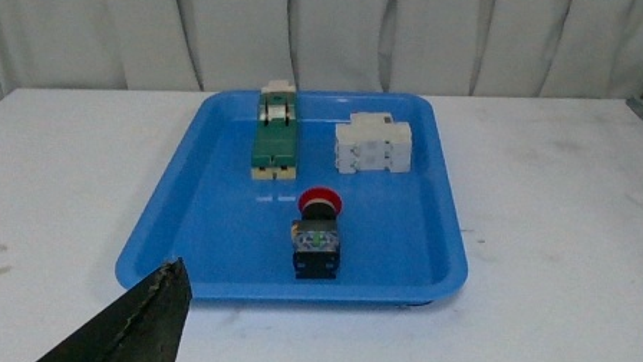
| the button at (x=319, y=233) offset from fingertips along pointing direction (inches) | 11 |
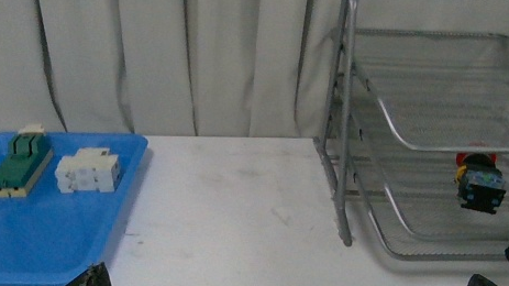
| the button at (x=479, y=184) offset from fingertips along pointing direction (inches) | 12 |
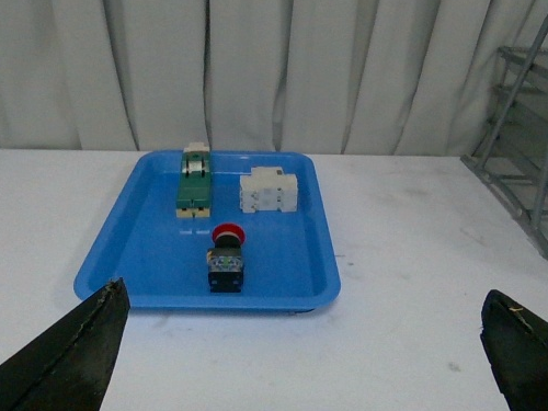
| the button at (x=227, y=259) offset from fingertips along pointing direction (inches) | 11 |
